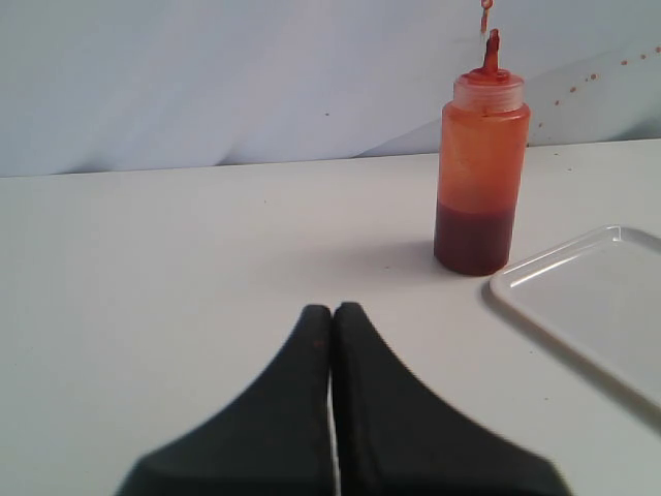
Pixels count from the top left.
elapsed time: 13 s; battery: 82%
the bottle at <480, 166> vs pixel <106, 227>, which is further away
Pixel <106, 227>.

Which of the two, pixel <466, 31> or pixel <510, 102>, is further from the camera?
Pixel <466, 31>.

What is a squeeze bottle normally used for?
It is used for storing and dispensing liquids such as sauces.

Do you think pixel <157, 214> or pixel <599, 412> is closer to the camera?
Pixel <599, 412>.

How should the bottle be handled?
Hold it upright and grip it gently so the liquid doesn't squirt out.

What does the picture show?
A squeeze bottle partly filled with dark red liquid stands on a white table beside a pale tray, with dark gripper fingers in the foreground.

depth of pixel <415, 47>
About 63.3 centimetres.

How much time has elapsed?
13 seconds

